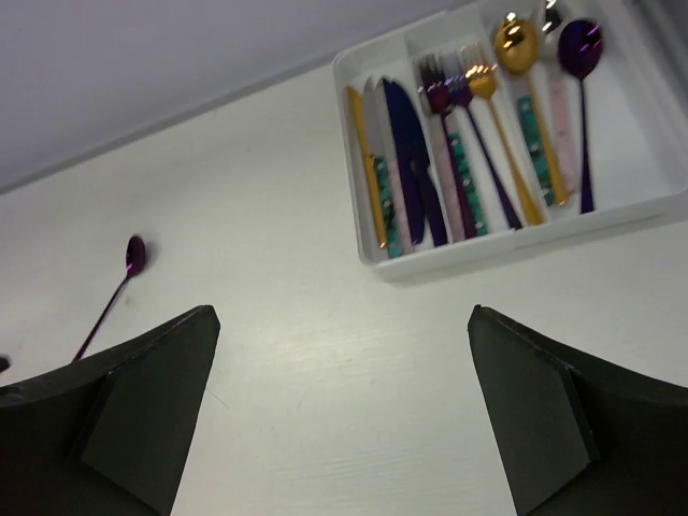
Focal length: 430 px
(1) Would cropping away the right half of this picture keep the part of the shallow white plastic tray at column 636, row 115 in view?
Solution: no
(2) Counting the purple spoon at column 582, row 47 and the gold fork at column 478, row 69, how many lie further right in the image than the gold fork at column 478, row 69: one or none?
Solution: one
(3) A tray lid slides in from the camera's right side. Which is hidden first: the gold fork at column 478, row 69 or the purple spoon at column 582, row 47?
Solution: the purple spoon
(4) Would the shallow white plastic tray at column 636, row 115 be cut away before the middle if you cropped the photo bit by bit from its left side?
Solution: no
